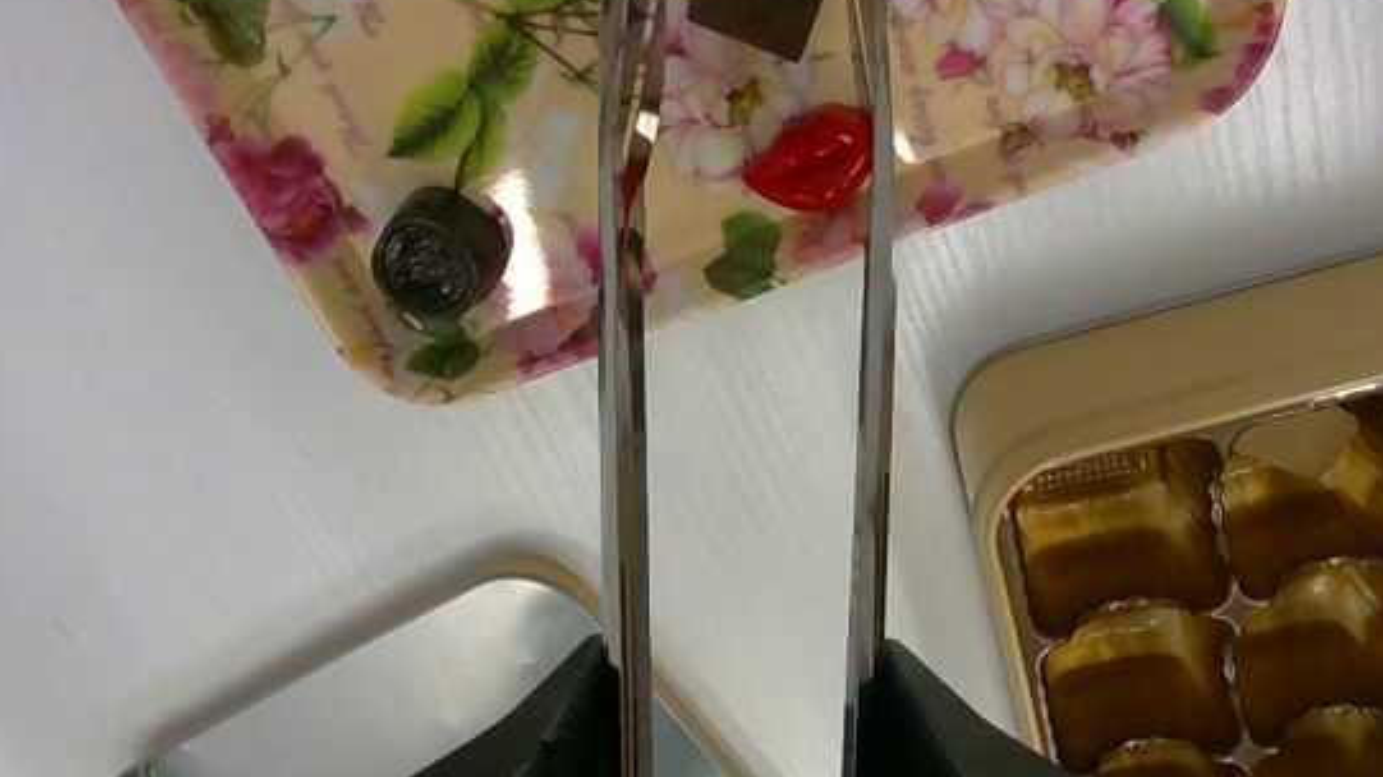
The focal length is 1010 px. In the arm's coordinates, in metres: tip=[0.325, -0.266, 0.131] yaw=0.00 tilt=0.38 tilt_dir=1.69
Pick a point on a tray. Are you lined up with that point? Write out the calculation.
Tray: at (356, 67)
Going straight down, the gripper lands at: (767, 392)
Gap right in the picture ≈ -0.088 m
Gap up in the picture ≈ 0.073 m
Picture right, in the arm's axes = (cos(yaw), sin(yaw)) = (cos(0.00), sin(0.00)) = (1.000, 0.000)
Picture up, in the arm's axes = (-sin(yaw), cos(yaw)) = (0.000, 1.000)
Move = gap right * picture right + gap up * picture up = -0.088 * (1.000, 0.000) + 0.073 * (0.000, 1.000) = (-0.088, 0.073) m
New position = tip + move = (0.325, -0.266) + (-0.088, 0.073) = (0.237, -0.193) m
Length of the move = sqrt((-0.088)^2 + 0.073^2) = 0.114 m
Lined up (within 0.02 m)? 0.114 >= 0.02, so no
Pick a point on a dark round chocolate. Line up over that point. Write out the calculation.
Dark round chocolate: at (440, 254)
Going straight down, the gripper lands at: (767, 392)
Gap right in the picture ≈ -0.071 m
Gap up in the picture ≈ 0.036 m
Picture right, in the arm's axes = (cos(yaw), sin(yaw)) = (cos(0.00), sin(0.00)) = (1.000, 0.000)
Picture up, in the arm's axes = (-sin(yaw), cos(yaw)) = (0.000, 1.000)
Move = gap right * picture right + gap up * picture up = -0.071 * (1.000, 0.000) + 0.036 * (0.000, 1.000) = (-0.071, 0.036) m
New position = tip + move = (0.325, -0.266) + (-0.071, 0.036) = (0.254, -0.230) m
Length of the move = sqrt((-0.071)^2 + 0.036^2) = 0.080 m
Already lined up (within 0.02 m)? 0.080 >= 0.02, so no
